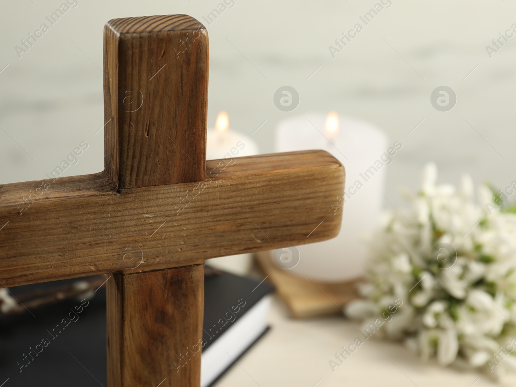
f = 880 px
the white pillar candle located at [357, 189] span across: 0.067 meters.
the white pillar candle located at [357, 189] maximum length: 0.100 meters.
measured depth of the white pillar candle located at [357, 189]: 0.517 meters.
